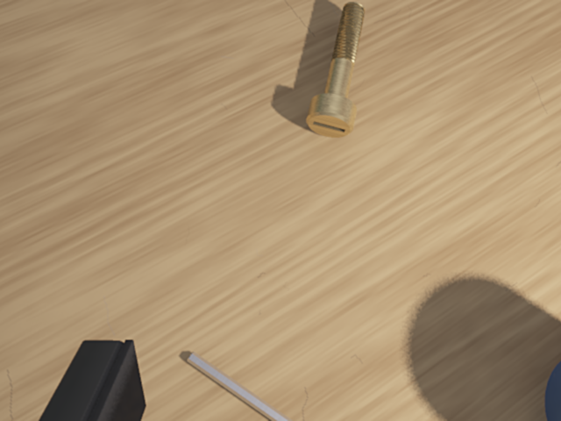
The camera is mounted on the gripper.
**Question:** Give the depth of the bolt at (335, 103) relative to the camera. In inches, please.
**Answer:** 13.2

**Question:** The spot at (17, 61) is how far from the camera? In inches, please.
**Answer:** 13.9

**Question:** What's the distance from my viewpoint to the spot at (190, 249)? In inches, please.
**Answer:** 12.9

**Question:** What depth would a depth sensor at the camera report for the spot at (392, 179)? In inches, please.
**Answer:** 14.1

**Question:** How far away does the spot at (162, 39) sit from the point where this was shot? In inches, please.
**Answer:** 14.6

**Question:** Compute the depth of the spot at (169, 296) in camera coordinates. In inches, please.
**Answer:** 12.5

